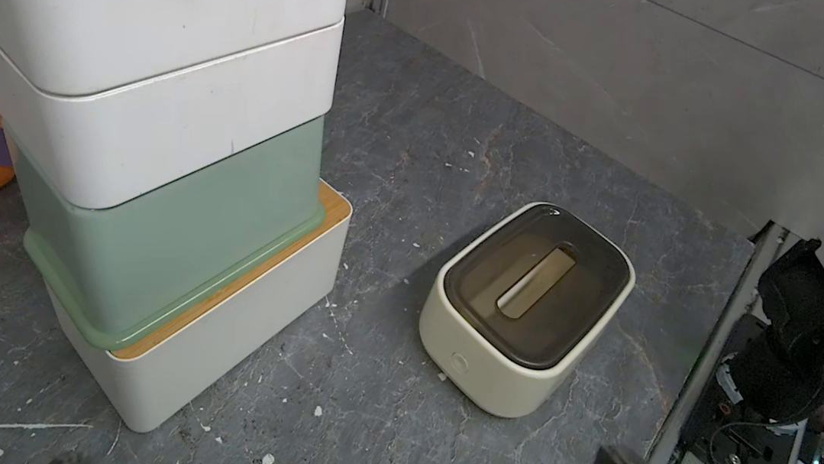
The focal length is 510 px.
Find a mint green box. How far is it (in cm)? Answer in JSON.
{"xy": [130, 261], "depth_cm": 28.5}
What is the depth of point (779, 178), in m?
0.66
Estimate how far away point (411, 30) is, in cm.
100.9
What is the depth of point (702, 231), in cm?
64.2
